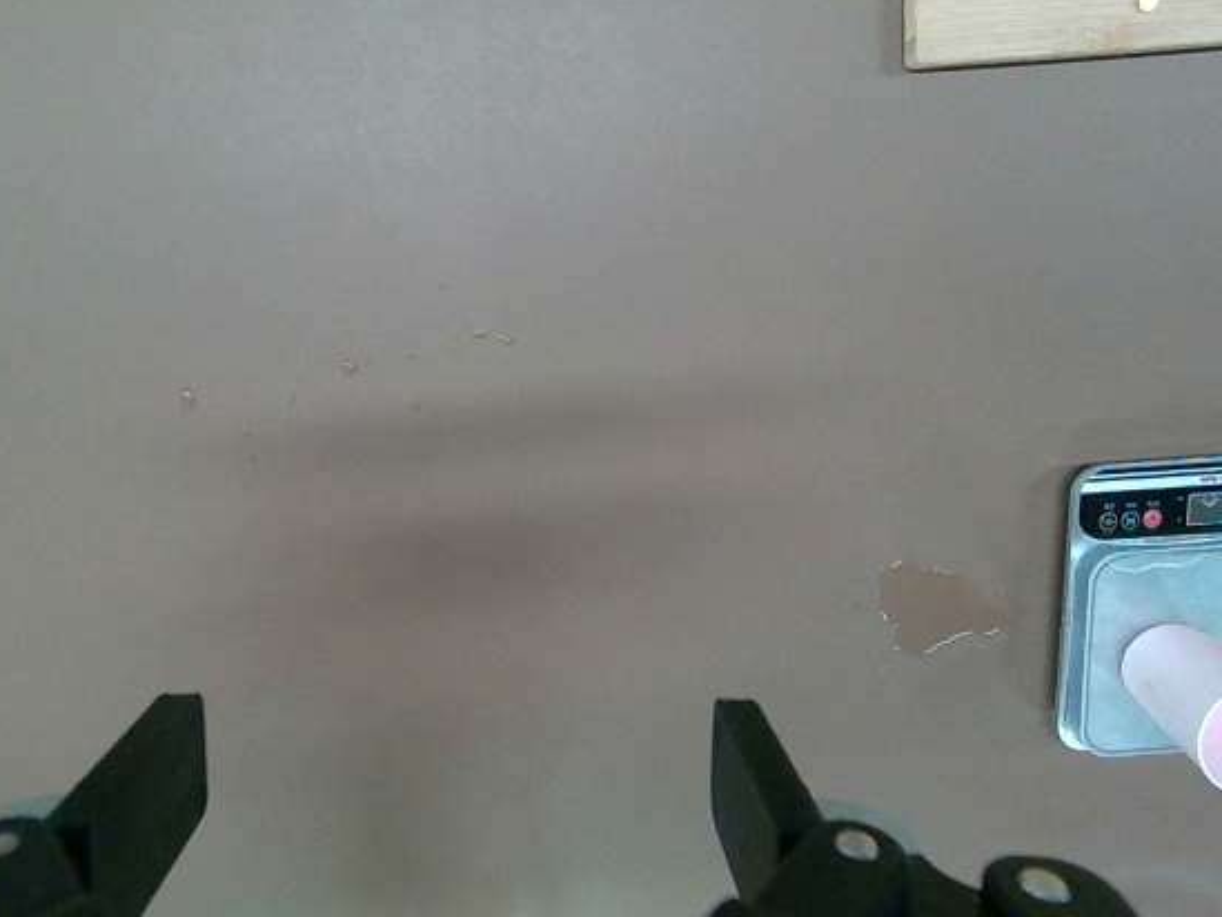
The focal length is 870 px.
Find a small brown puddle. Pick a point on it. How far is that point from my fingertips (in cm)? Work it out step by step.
Where the fingertips would meet: at (462, 718), depth ≈ 16.4 cm
Small brown puddle: at (933, 606), depth ≈ 58.5 cm
Forward = object depth - fingertip depth = 58.5 - 16.4 = 42.1 cm
Right of the fingertips ≈ 29.5 cm
Down from the fingertips ≈ 8.4 cm
Distance = √(forward² + right² + down²) = √(42.1² + 29.5² + 8.4²) = 52.1 cm
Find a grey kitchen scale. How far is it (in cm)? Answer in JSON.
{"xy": [1145, 517], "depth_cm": 55.1}
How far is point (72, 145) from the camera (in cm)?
51.4
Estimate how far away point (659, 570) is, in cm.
57.5
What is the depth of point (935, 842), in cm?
62.0
